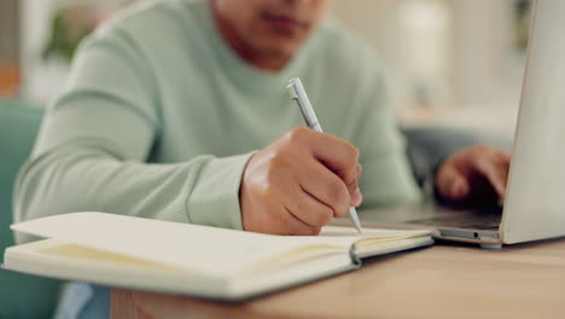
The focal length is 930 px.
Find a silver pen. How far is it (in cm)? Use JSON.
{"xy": [313, 125], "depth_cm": 73.6}
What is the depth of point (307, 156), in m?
0.682
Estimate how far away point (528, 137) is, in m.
0.666
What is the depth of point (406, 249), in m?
0.696
